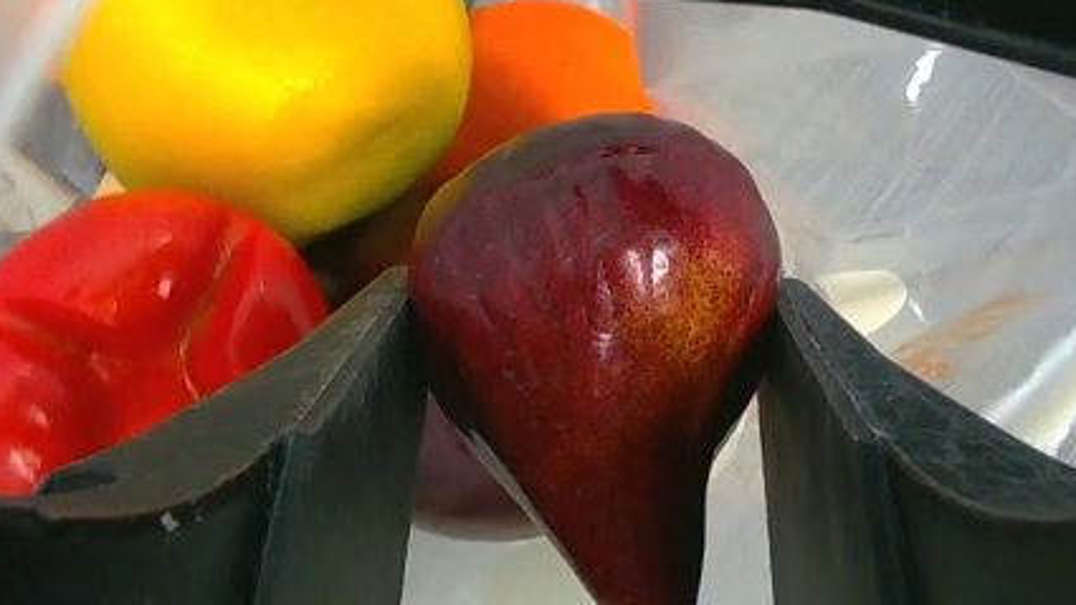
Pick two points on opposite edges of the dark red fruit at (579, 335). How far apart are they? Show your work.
Real size ≈ 5.1 cm
Opposite edges: (529, 513), (643, 114)
Apparent size = √((643 - 529)² + (513 - 114)²) = 415 px
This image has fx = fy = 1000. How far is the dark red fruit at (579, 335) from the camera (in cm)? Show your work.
Depth = focal length × real size / apparent size = 1000 × 5.1 / 415 = 12.3 cm
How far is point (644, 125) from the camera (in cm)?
12.8
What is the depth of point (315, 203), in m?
0.18
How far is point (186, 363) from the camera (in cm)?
14.7
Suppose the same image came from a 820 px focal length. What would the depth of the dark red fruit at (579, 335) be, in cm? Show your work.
Depth = focal length × real size / apparent size = 820 × 5.1 / 415 = 10.1 cm
